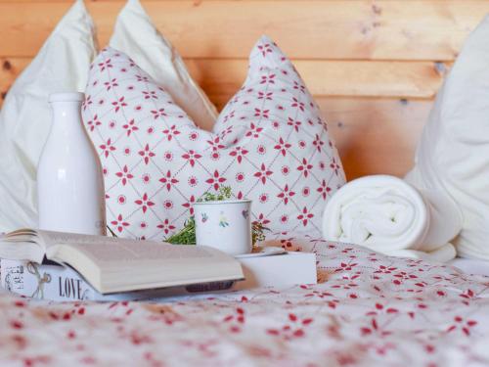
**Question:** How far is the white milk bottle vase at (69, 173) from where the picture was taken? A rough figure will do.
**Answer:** Somewhere near 162 centimetres.

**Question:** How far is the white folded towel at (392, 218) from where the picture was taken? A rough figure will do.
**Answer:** Somewhere near 200 centimetres.

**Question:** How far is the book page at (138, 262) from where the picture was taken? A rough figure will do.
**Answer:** Somewhere near 139 centimetres.

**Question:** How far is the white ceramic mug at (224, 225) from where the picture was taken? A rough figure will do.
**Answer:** Somewhere near 157 centimetres.

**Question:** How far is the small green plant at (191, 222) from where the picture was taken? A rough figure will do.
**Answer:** Somewhere near 171 centimetres.

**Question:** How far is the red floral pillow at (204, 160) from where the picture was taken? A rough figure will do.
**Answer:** Somewhere near 205 centimetres.

